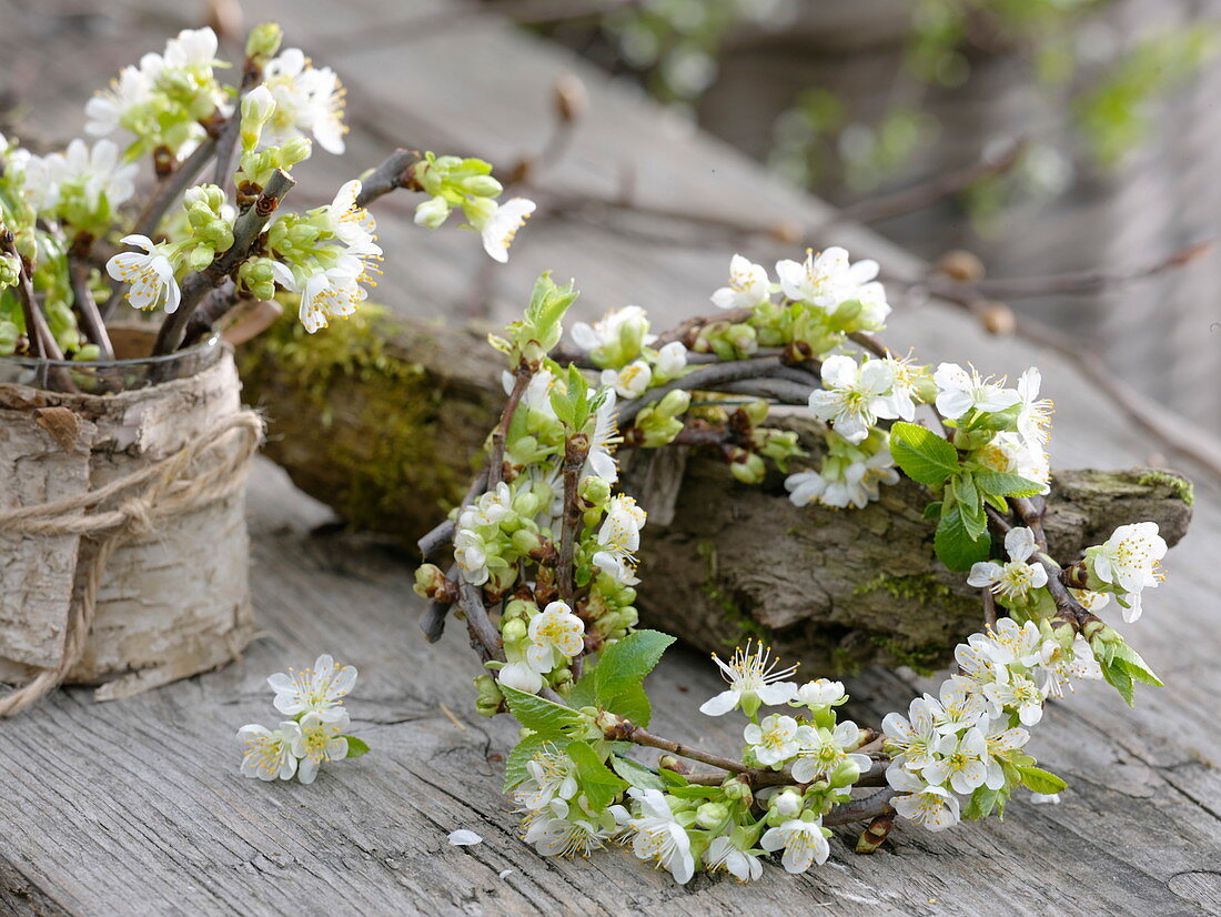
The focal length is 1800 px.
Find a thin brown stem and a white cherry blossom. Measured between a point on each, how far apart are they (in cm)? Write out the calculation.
Thin brown stem: at (223, 261), depth ≈ 54.3 cm
White cherry blossom: at (1131, 563), depth ≈ 54.1 cm
Difference in the image plane ≈ 28.8 cm
Depth difference = 54.3 − 54.1 = 0.2 cm
Straight-line distance = √(difference in the image plane² + depth difference²) = √(28.8² + 0.2²) = 28.8 cm
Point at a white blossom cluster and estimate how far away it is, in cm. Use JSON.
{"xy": [303, 724], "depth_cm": 57.2}
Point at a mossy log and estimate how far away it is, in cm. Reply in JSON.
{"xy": [708, 530], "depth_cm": 65.4}
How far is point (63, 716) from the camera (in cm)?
60.9
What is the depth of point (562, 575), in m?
0.555
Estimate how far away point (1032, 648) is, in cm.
53.5
